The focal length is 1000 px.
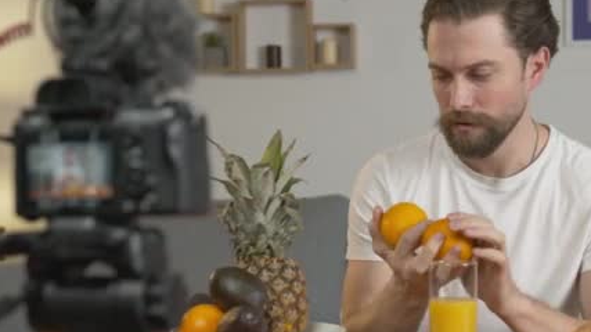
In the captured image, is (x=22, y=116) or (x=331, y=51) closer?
(x=22, y=116)

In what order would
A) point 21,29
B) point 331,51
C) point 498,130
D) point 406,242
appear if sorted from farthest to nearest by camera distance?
point 331,51, point 498,130, point 406,242, point 21,29

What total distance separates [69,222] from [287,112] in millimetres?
3937

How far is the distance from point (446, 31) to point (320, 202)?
1649 mm

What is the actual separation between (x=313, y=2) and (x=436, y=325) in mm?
3105

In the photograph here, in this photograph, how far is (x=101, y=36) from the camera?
0.44 meters

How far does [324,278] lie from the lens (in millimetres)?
3356

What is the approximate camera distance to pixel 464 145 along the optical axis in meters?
1.98

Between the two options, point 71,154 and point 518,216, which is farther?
point 518,216

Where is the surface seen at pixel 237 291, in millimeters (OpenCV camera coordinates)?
(-82, 177, 1416)

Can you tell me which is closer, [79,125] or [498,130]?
[79,125]

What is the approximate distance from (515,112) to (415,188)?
26 centimetres

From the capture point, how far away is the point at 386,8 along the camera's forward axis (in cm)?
429

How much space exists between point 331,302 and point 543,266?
1.42 meters

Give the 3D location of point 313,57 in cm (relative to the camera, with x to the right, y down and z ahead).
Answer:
(8, -47, 429)

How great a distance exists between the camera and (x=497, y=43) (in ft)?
6.50

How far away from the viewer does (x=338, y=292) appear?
3.36 meters

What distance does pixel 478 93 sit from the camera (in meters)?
1.98

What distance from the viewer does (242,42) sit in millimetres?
4363

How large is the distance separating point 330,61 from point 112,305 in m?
3.86

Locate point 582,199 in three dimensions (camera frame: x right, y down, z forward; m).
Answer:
(0.57, 0.07, 1.98)

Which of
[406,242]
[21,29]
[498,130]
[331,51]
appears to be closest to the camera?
[21,29]

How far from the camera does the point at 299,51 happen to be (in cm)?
437
